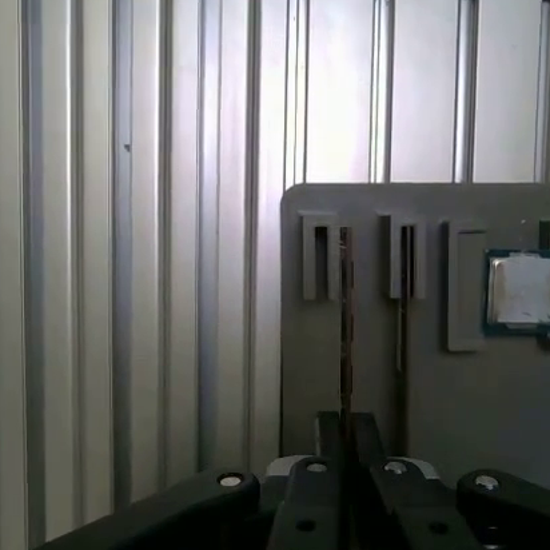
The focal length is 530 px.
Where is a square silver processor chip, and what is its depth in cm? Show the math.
Pixel: (523, 295)
Endpoints: (524, 252), (524, 329)
Span in pixels = 329 - 252 = 77 px
Actual span ≈ 3.4 cm
Distance from the camera = focal length · actual span / span in pixels = 530 · 3.4 / 77 = 23.4 cm
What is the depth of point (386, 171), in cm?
24.3
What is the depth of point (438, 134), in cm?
24.3
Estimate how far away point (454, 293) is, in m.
0.229
